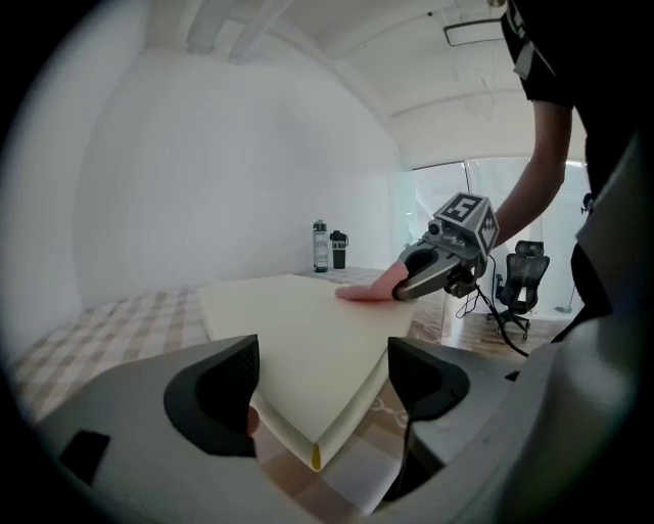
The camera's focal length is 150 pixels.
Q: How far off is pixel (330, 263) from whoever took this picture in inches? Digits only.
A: 36.9
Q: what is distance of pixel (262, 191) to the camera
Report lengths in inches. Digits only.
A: 24.3
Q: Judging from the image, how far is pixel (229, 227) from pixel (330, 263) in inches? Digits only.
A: 23.1
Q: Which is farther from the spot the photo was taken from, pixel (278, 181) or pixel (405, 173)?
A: pixel (405, 173)
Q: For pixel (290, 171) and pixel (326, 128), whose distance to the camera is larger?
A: pixel (326, 128)
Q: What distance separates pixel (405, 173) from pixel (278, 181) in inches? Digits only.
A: 87.6
